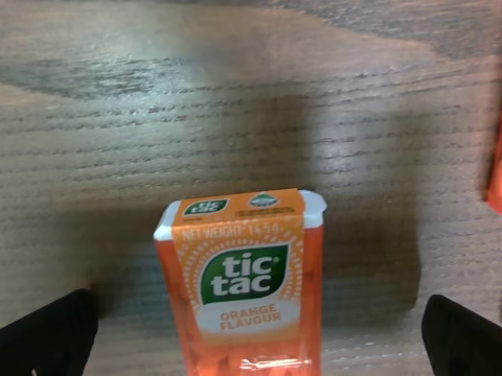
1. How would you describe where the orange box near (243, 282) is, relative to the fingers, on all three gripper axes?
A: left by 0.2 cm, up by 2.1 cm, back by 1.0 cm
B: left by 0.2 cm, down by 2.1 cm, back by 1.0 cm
A: left by 0.2 cm, up by 2.1 cm, back by 1.0 cm
